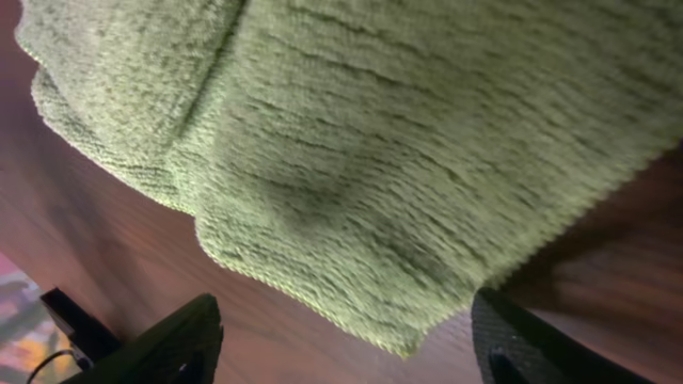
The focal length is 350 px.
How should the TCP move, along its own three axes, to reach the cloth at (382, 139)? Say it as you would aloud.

one centimetre to the right, five centimetres up, one centimetre forward

